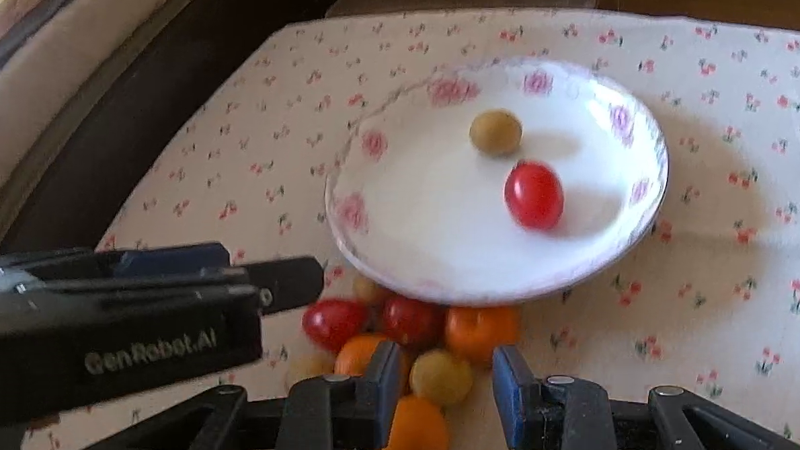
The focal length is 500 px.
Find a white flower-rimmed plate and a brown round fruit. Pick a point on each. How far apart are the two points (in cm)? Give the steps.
White flower-rimmed plate: pixel (440, 263), depth: about 25.7 cm
Brown round fruit: pixel (495, 132), depth: about 28.2 cm
Offset in the image plane: about 8.0 cm
Depth offset = 28.2 - 25.7 = 2.5 cm
Straight-line distance = sqrt(offset in the image plane^2 + depth offset^2) = sqrt(8.0^2 + 2.5^2) = 8.4 cm
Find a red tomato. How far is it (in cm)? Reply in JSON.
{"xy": [532, 197], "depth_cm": 24.3}
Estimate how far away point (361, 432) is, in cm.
9.2
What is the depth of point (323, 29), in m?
0.463
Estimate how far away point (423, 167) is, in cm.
30.2
